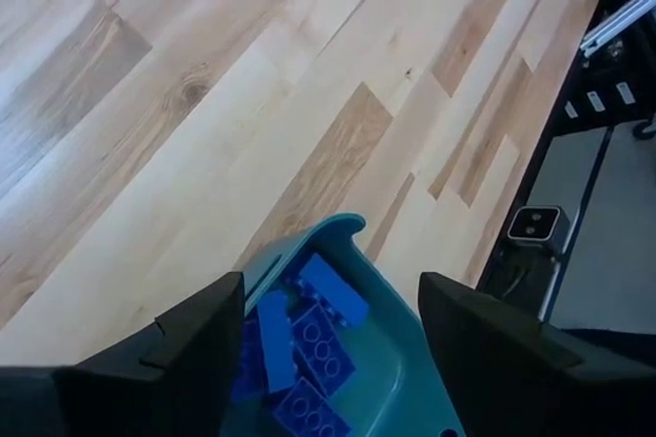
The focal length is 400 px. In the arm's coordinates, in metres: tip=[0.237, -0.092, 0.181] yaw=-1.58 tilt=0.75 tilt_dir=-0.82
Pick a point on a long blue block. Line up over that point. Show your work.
Long blue block: at (318, 281)
Going straight down, the gripper lands at: (159, 283)
Error right in the image: about 0.094 m
Error up in the image: about 0.001 m
Image right, in the arm's axes = (cos(yaw), sin(yaw)) = (cos(-1.58), sin(-1.58)) = (-0.009, -1.000)
Image up, in the arm's axes = (-sin(yaw), cos(yaw)) = (1.000, -0.009)
Move = error right * image right + error up * image up = 0.094 * (-0.009, -1.000) + 0.001 * (1.000, -0.009) = (0.000, -0.094) m
Target = tip + move = (0.237, -0.092) + (0.000, -0.094) = (0.237, -0.186) m
Length of the move = sqrt(0.000^2 + (-0.094)^2) = 0.094 m
Lined up before moving (within 0.02 m)? 0.094 >= 0.02, so no
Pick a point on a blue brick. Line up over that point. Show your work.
Blue brick: at (324, 359)
Going straight down, the gripper lands at: (159, 283)
Error right in the image: about 0.107 m
Error up in the image: about -0.054 m
Image right, in the arm's axes = (cos(yaw), sin(yaw)) = (cos(-1.58), sin(-1.58)) = (-0.009, -1.000)
Image up, in the arm's axes = (-sin(yaw), cos(yaw)) = (1.000, -0.009)
Move = error right * image right + error up * image up = 0.107 * (-0.009, -1.000) + (-0.054) * (1.000, -0.009) = (-0.055, -0.107) m
Target = tip + move = (0.237, -0.092) + (-0.055, -0.107) = (0.182, -0.199) m
Length of the move = sqrt((-0.055)^2 + (-0.107)^2) = 0.120 m
Lined up before moving (within 0.02 m)? 0.120 >= 0.02, so no
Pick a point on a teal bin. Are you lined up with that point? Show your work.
Teal bin: at (391, 401)
Going straight down, the gripper lands at: (159, 283)
Error right in the image: about 0.190 m
Error up in the image: about -0.101 m
Image right, in the arm's axes = (cos(yaw), sin(yaw)) = (cos(-1.58), sin(-1.58)) = (-0.009, -1.000)
Image up, in the arm's axes = (-sin(yaw), cos(yaw)) = (1.000, -0.009)
Move = error right * image right + error up * image up = 0.190 * (-0.009, -1.000) + (-0.101) * (1.000, -0.009) = (-0.103, -0.189) m
Target = tip + move = (0.237, -0.092) + (-0.103, -0.189) = (0.134, -0.281) m
Length of the move = sqrt((-0.103)^2 + (-0.189)^2) = 0.215 m
Lined up (within 0.02 m)? 0.215 >= 0.02, so no
